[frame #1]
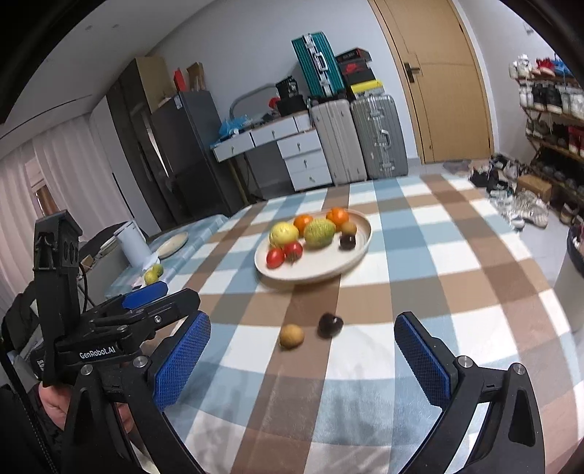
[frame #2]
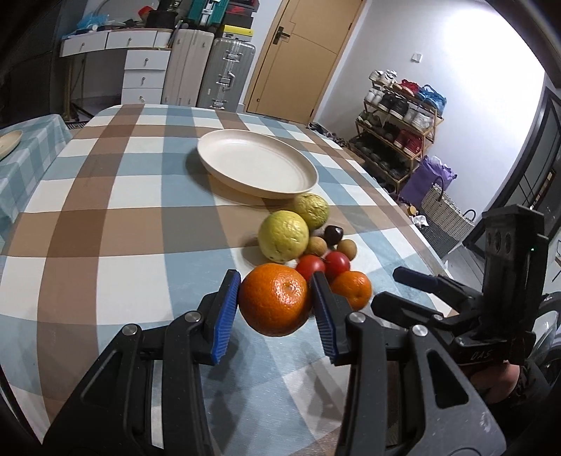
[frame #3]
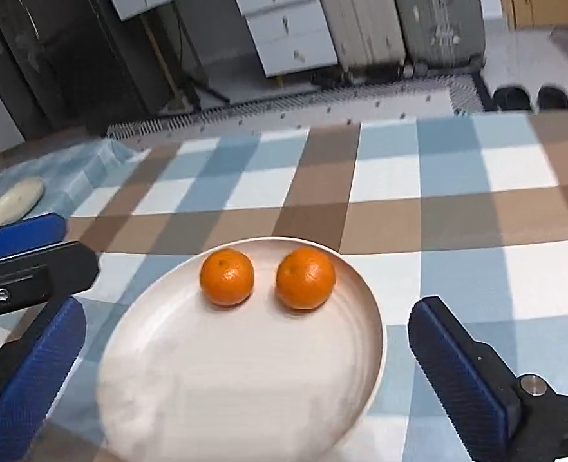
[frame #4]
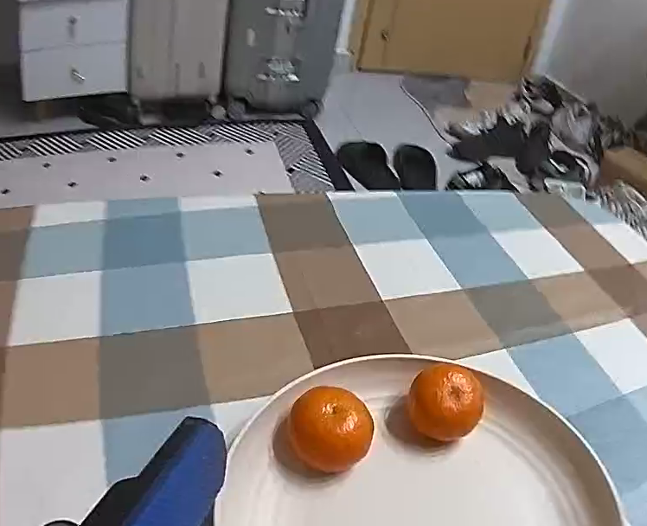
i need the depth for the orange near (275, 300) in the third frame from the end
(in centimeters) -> 9.7 centimeters
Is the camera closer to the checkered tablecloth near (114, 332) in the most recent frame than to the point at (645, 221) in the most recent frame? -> yes
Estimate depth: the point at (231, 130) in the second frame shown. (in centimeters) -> 36.8 centimeters
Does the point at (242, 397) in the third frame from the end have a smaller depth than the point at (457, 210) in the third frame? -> yes
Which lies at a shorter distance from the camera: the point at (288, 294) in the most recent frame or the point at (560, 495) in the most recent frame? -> the point at (560, 495) in the most recent frame
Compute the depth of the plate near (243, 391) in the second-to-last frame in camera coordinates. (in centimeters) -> 24.2 centimeters
